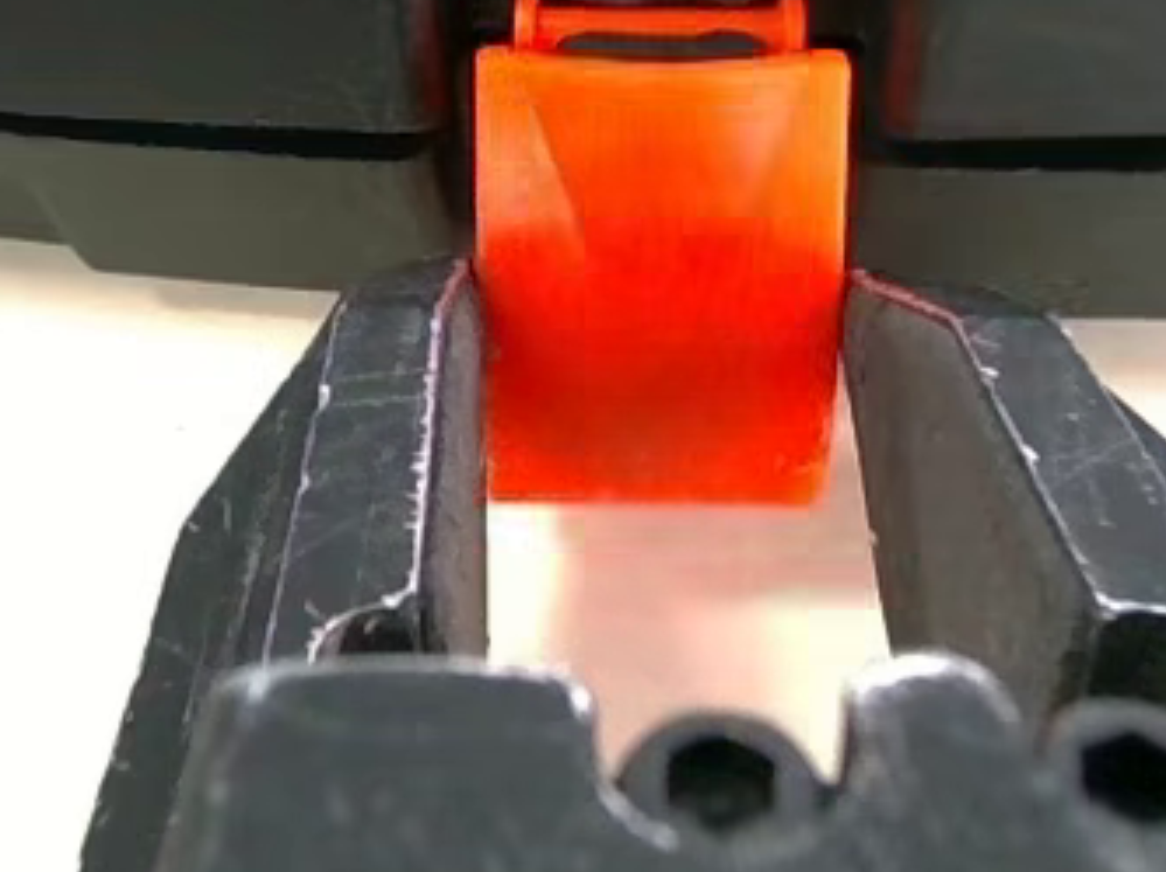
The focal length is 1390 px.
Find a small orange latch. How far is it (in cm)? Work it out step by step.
Location: (656, 267)
Edges: (663, 5), (663, 502)
Apparent size = 502 - 5 = 497 px
Physical size ≈ 3.9 cm
Distance from the camera = focal length · physical size / apparent size = 1390 · 3.9 / 497 = 10.9 cm
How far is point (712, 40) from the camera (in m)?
0.104
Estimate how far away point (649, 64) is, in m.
0.100
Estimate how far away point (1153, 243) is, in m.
0.122
